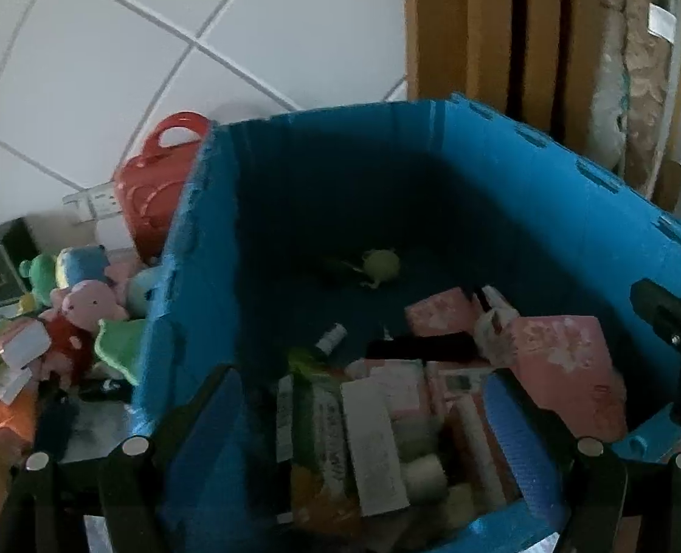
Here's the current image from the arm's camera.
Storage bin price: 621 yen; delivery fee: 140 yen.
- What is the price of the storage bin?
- The storage bin costs 621 yen.
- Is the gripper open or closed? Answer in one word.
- Open
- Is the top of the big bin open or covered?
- The top of the big bin is open.
- Give an estimate of the distance between the pink tissue pack located at 568,364 and the surface at 486,177. In centimeters, please.
- ~32.7 centimetres
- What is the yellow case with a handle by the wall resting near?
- The case is red, not yellow; it's beside the blue bin.
- What's the difference between how far the small green toy located at 382,263 is and how far the pink tissue pack located at 568,364 is from the camera, in centimeters?
- That's about 36.2 centimetres.
- At what distance from the camera does the surface at 73,346 appear, in centimeters?
- The surface at 73,346 sits about 47.5 centimetres away.
